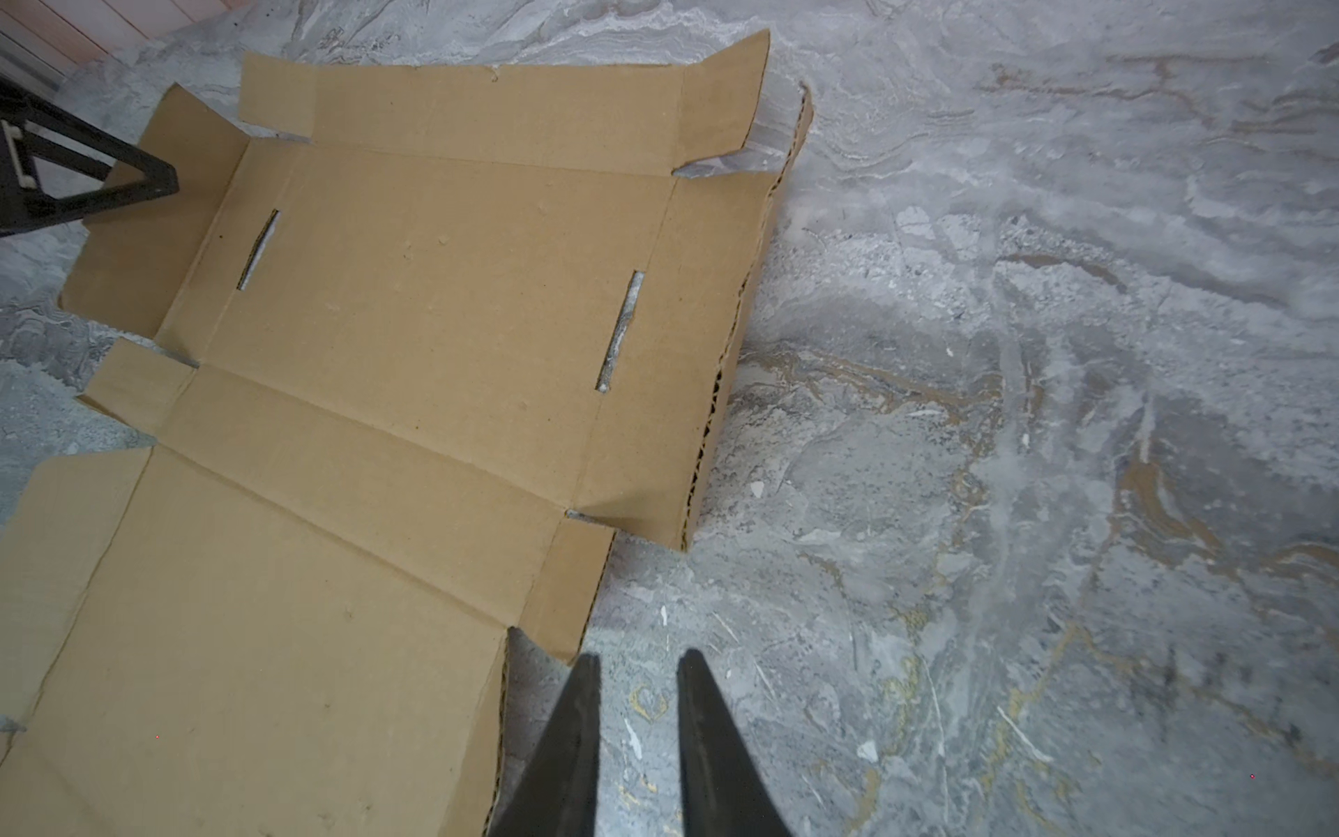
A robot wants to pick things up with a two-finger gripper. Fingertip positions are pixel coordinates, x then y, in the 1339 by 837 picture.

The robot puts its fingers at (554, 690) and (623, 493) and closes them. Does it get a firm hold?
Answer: Yes

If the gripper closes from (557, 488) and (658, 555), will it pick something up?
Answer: Yes

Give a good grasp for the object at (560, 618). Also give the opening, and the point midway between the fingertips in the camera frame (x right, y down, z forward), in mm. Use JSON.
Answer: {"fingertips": [[537, 703], [635, 481]], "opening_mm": 88, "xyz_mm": [-20, 67, 186]}

